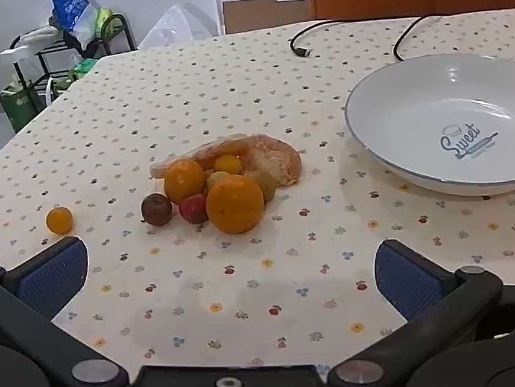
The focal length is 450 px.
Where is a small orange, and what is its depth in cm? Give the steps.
Location: (234, 204)
Edge pixels: (235, 175), (235, 233)
Size in the image = 233 - 175 = 58 px
Physical size ≈ 4.2 cm
Distance = focal length · physical size / size in the image = 450 · 4.2 / 58 = 32.6 cm
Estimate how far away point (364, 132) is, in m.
0.354
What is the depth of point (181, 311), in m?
0.274
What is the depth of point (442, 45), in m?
0.511
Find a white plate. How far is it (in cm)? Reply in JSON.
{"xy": [455, 123], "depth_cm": 36.9}
